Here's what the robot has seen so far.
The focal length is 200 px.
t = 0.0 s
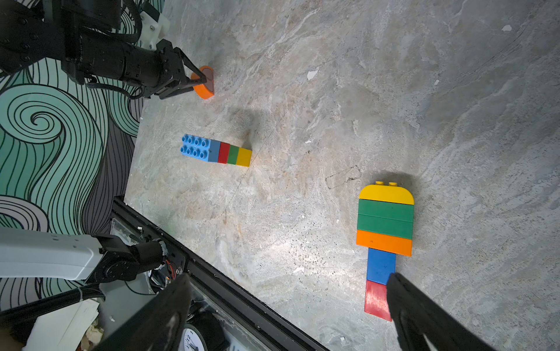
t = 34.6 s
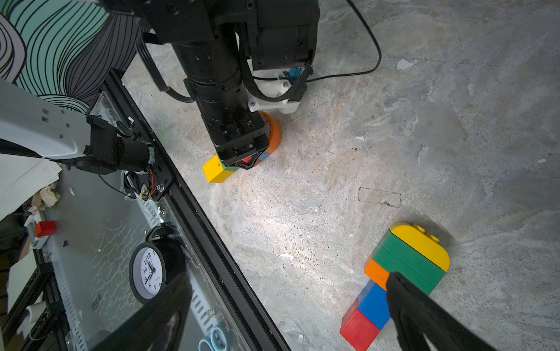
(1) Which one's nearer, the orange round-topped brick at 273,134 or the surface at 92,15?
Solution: the orange round-topped brick at 273,134
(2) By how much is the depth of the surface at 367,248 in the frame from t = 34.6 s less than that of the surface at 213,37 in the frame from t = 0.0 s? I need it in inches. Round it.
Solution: 8 inches
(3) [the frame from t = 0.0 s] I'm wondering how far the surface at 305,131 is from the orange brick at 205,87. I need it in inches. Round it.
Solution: 10 inches
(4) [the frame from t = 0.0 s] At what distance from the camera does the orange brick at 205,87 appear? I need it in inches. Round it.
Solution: 18 inches
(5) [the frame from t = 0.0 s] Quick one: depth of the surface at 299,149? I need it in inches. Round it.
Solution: 14 inches
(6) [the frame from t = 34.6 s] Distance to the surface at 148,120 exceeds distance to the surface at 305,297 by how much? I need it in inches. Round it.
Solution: 7 inches
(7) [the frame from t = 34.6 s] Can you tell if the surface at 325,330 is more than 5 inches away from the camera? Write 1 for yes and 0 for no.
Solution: 1
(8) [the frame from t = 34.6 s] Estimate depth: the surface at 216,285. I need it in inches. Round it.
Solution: 14 inches
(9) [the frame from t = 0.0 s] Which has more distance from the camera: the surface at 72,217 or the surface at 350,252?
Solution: the surface at 72,217
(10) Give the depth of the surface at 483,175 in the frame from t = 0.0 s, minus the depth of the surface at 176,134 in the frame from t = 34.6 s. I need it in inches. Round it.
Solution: -8 inches
